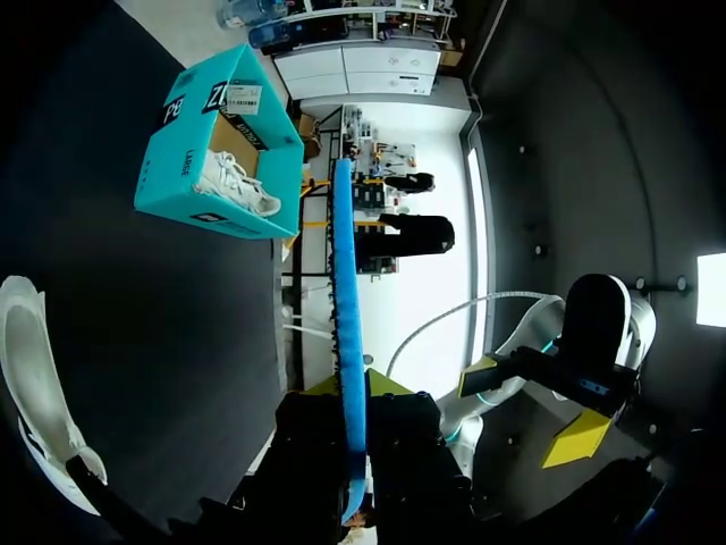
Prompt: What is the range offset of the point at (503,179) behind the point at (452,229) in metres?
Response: 0.69 metres.

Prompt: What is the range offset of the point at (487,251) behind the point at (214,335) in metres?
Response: 2.27 metres.

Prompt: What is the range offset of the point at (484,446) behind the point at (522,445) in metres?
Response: 0.51 metres.

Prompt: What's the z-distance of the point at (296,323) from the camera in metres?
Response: Its depth is about 3.21 metres.

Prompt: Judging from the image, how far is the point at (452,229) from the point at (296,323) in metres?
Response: About 2.33 metres.

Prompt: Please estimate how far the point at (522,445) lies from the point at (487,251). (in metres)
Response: It's about 2.82 metres.

